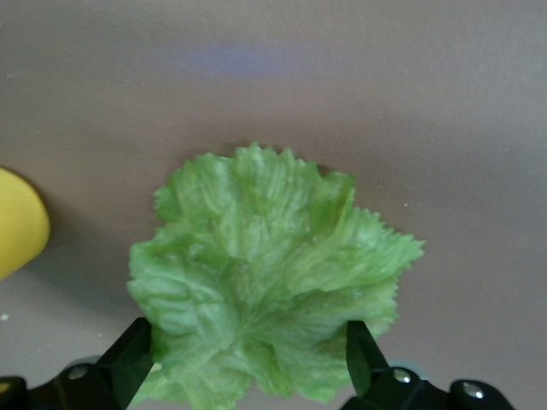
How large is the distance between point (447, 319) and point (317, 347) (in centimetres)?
6.4

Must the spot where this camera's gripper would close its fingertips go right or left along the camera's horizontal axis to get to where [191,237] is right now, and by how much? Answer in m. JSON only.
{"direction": "left", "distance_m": 0.022}

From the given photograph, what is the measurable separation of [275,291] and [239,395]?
0.07 metres

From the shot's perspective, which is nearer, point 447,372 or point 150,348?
point 150,348

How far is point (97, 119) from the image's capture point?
12.9cm

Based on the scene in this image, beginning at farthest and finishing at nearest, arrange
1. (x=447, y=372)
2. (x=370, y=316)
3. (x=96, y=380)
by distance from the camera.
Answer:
1. (x=447, y=372)
2. (x=370, y=316)
3. (x=96, y=380)

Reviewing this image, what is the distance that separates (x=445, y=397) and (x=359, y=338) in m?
0.04

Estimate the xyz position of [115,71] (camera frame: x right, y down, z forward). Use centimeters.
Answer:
(-5.9, -5.0, 12.1)

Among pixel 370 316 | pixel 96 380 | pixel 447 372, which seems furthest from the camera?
pixel 447 372

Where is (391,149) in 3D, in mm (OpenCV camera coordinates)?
(43, -21, 124)

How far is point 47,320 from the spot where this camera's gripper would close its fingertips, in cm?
11.1

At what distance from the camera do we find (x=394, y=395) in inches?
3.74

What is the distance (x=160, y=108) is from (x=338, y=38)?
6.9 cm

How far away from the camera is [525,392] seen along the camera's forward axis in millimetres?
166

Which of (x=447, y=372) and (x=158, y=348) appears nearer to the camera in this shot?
(x=158, y=348)

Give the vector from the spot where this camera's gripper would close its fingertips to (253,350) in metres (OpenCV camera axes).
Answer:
(0.001, 0.004, -0.017)

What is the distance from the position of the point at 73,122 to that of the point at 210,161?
5.9 cm

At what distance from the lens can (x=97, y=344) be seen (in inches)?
6.98

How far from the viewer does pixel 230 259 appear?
130mm

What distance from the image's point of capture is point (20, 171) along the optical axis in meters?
0.14

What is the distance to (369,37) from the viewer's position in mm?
110

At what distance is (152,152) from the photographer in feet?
0.43

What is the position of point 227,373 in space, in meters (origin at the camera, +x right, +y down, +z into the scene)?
(-0.023, 0.079, 0.156)

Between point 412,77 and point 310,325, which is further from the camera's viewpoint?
point 310,325

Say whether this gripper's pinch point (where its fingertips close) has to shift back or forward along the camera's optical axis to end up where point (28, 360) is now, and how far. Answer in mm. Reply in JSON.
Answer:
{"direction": "forward", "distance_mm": 23}

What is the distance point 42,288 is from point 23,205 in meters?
0.06

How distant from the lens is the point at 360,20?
0.11 meters
